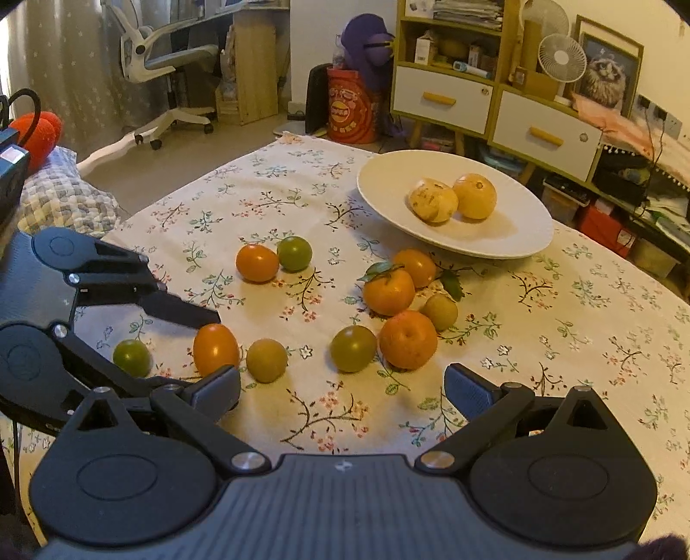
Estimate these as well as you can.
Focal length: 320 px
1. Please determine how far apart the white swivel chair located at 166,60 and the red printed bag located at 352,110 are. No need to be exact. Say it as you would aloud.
one hundred one centimetres
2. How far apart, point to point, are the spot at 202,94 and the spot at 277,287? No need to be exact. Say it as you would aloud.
two hundred one centimetres
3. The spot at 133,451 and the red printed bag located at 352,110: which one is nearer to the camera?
the spot at 133,451
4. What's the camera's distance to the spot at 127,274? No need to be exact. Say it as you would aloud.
seventeen centimetres
